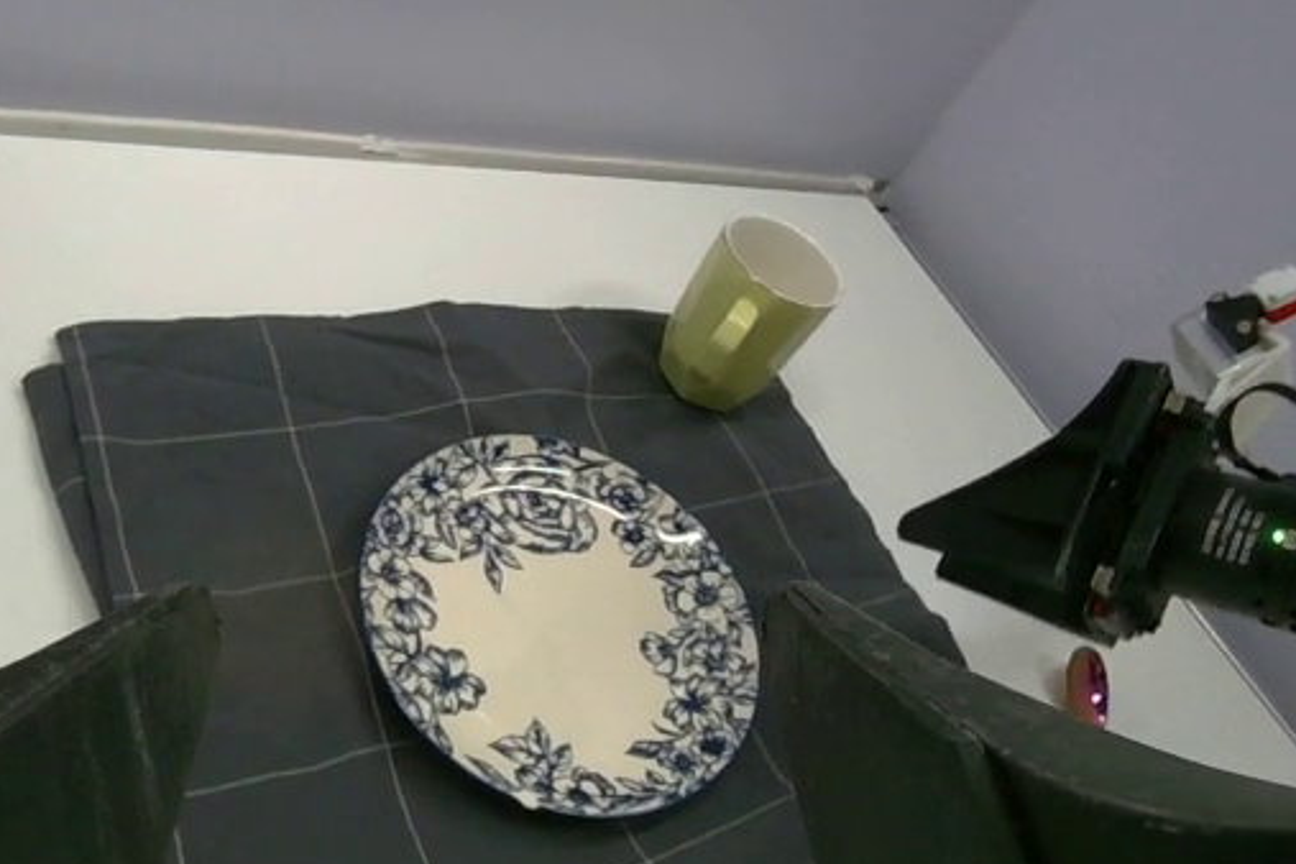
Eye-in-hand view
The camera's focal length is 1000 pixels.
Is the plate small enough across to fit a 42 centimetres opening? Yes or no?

Yes.

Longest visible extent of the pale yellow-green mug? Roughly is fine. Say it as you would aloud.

Twelve centimetres.

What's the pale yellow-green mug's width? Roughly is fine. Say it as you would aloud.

Seven centimetres.

